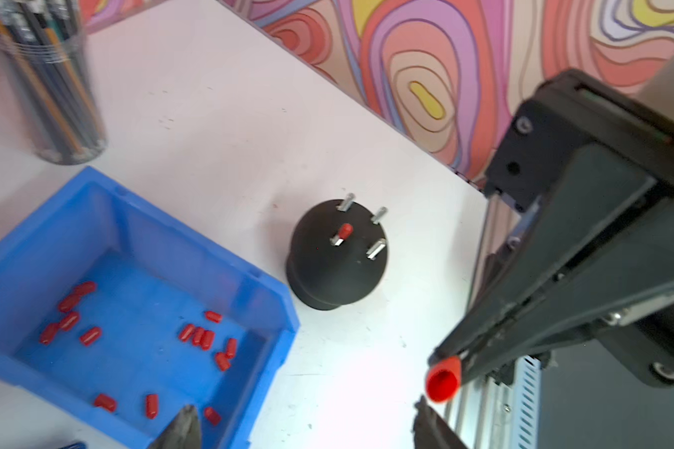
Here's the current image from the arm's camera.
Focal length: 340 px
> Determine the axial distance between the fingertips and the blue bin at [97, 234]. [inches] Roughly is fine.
roughly 10 inches
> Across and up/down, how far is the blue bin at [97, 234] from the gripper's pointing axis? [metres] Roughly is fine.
0.21 metres left and 0.07 metres down
